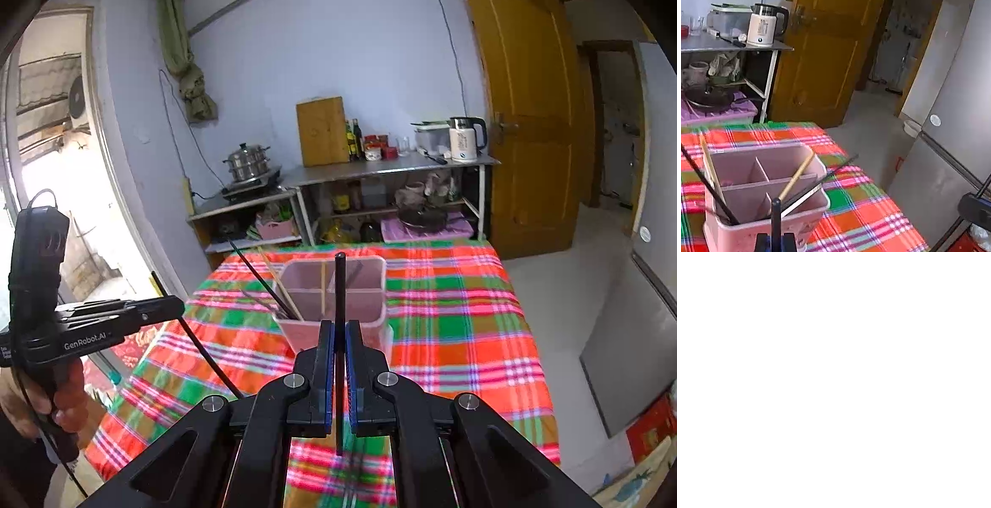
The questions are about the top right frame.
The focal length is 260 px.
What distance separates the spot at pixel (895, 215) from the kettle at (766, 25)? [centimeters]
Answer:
117.2
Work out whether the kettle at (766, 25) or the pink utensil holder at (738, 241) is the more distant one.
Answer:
kettle
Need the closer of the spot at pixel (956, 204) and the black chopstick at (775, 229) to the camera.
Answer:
black chopstick at (775, 229)
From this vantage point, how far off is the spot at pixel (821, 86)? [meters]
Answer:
1.988
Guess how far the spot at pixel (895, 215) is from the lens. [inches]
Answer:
19.7
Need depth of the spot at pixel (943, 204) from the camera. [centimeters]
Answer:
117.0
